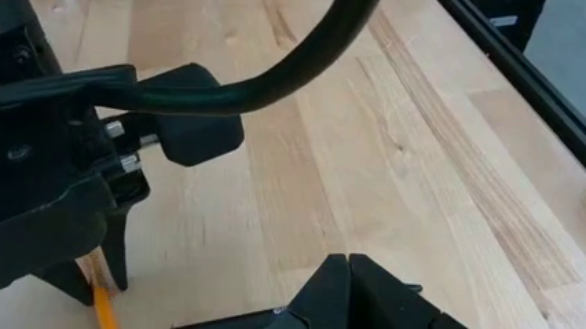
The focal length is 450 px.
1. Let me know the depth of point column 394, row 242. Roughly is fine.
Somewhere near 27 centimetres.
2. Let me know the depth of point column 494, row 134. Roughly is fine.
Somewhere near 34 centimetres.
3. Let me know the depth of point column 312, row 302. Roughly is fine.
Somewhere near 8 centimetres.
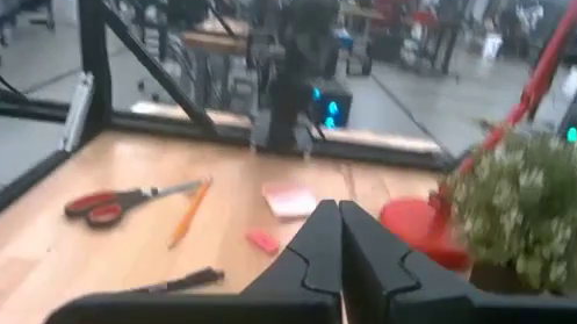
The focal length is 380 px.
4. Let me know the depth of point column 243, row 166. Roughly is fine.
Somewhere near 68 centimetres.
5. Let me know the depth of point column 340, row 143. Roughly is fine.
Somewhere near 81 centimetres.
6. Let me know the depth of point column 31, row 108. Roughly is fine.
Somewhere near 73 centimetres.
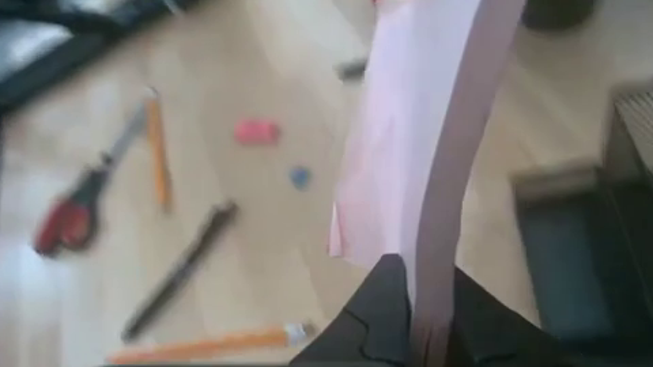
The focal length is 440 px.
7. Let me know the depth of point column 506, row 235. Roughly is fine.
Somewhere near 29 centimetres.
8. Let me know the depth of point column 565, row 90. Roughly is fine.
Somewhere near 33 centimetres.
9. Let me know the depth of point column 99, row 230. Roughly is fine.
Somewhere near 46 centimetres.
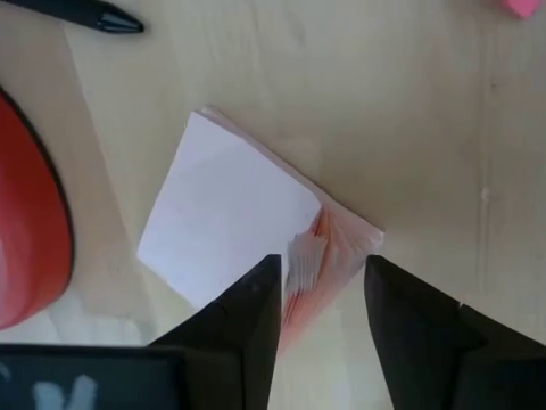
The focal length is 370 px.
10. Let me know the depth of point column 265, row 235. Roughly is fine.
Somewhere near 13 centimetres.
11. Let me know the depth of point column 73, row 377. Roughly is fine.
Somewhere near 4 centimetres.
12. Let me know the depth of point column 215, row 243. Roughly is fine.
Somewhere near 14 centimetres.
